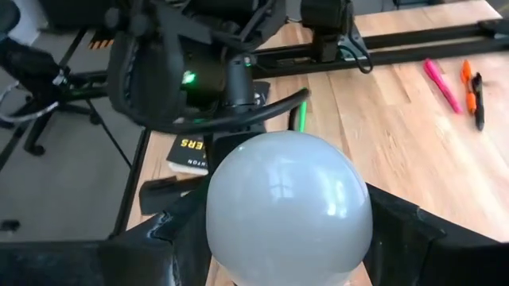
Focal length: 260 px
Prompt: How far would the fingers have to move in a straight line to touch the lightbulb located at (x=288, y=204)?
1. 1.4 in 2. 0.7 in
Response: 1

